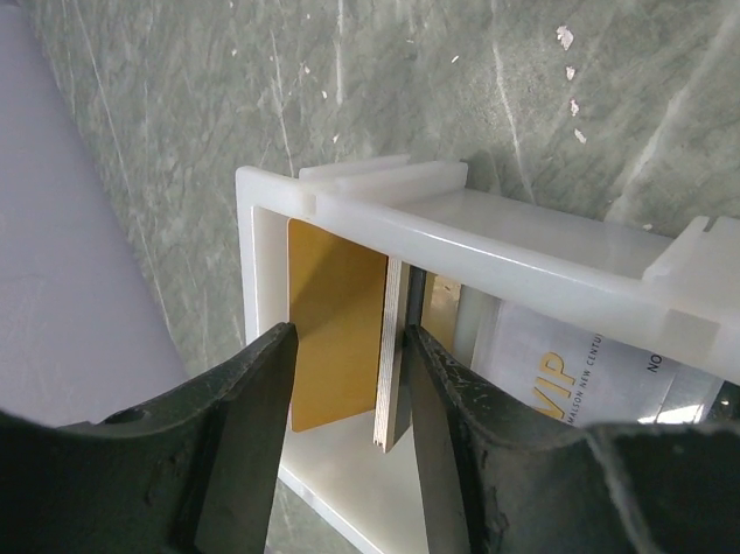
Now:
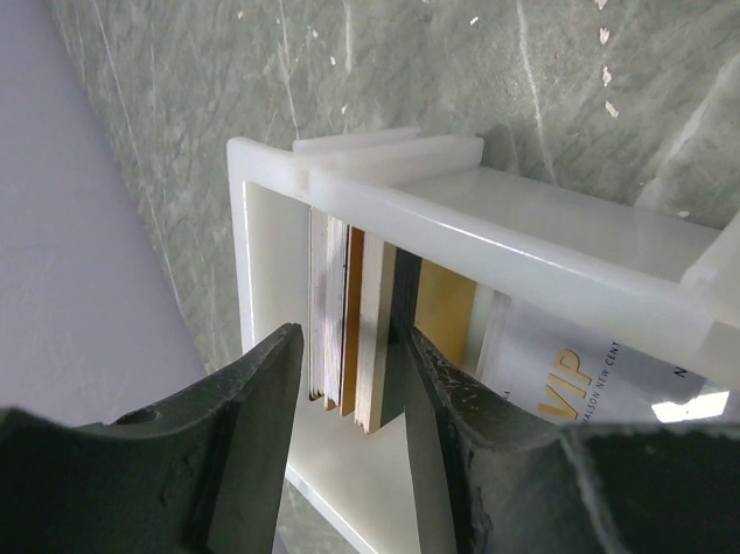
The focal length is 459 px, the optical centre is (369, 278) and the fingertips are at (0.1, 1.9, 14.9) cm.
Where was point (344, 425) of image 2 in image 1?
[344, 436]
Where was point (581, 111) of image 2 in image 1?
[554, 138]
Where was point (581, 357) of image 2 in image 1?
[565, 359]
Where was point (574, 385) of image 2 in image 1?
[560, 386]
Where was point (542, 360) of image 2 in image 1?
[529, 365]
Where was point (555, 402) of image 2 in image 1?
[542, 404]
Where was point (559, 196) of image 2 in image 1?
[538, 213]
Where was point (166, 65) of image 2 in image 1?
[159, 99]
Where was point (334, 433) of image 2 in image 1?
[336, 446]
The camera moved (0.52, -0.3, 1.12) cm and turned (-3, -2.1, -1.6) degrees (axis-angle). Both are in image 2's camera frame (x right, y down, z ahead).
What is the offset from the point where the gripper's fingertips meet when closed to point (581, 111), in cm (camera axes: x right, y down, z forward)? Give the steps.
Match in image 1: (554, 138)
Lens distortion: small
With the camera's turn undone = (554, 138) rotated by (3, 2.1, 1.6) degrees = (582, 114)
Shift in y = 114 - 111 = 3 px, too small to triangulate
Depth by eye: about 13.5 cm
Right of the camera = (x - centre x) * depth / focal length = (581 - 369) * 13.5 / 459 = 6.2 cm
Down from the camera = (y - centre y) * depth / focal length = (111 - 278) * 13.5 / 459 = -4.9 cm
Offset = (right, down, depth) - fingertips = (6.2, -4.9, 13.5) - (0.1, 1.9, 14.9) = (6.1, -6.8, -1.4) cm
Between the fingers? no
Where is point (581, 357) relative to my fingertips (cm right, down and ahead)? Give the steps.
Match in image 1: (565, 359)
Lens distortion: small
With the camera's turn undone = (565, 359) rotated by (3, 2.1, 1.6) degrees = (581, 341)
Shift in y = 341 - 357 = -16 px
Pixels from centre = 341 - 278 = 63 px
Depth = (focal length * move down - pixels from centre * move ahead) / shift = (459 * (-0.3) - 63 * 1.12) / (-16) = (-137.7 - 70.56) / (-16) = -208.26 / (-16) = 13.0 cm
Right of the camera = (x - centre x) * depth / focal length = (581 - 369) * 13.0 / 459 = 6.0 cm
Down from the camera = (y - centre y) * depth / focal length = (357 - 278) * 13.0 / 459 = 2.2 cm
Offset = (right, down, depth) - fingertips = (6.0, 2.2, 13.0) - (0.1, 1.9, 14.9) = (5.9, 0.3, -1.9) cm
Between the fingers? no
